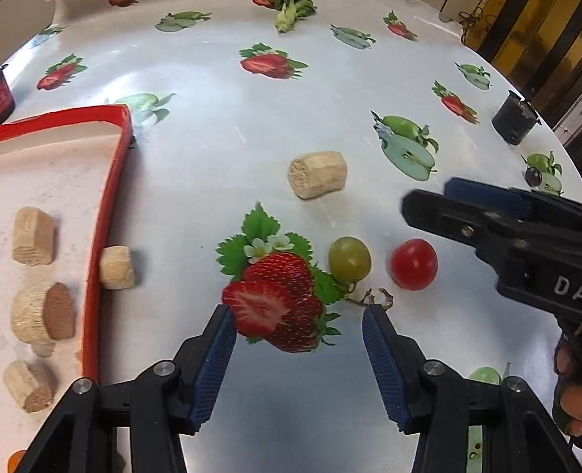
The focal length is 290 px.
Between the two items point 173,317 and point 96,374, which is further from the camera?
point 173,317

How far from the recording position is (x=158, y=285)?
6.13 inches

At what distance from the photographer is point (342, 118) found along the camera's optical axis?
0.851ft

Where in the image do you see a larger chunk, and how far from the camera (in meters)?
(317, 173), 0.187 meters

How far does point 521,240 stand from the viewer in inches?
3.41

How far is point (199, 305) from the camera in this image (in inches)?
6.14

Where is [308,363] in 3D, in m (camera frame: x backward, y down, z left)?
(-0.151, 0.070, -0.010)

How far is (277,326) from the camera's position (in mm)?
158

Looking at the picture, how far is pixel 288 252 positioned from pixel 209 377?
109 mm

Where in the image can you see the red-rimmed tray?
[110,187]

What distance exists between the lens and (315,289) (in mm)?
174

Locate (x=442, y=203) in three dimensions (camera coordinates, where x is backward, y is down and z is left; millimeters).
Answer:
(-121, -15, -69)

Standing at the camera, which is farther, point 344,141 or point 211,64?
point 211,64

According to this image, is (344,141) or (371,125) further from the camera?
(371,125)

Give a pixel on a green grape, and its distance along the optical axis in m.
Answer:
[349, 259], 0.165 m

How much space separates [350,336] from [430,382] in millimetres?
96

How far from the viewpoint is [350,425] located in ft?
0.449

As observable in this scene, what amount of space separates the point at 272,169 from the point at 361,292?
10.7 cm

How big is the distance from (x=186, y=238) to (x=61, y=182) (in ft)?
0.385

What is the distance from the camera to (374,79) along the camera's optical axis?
31.7 centimetres
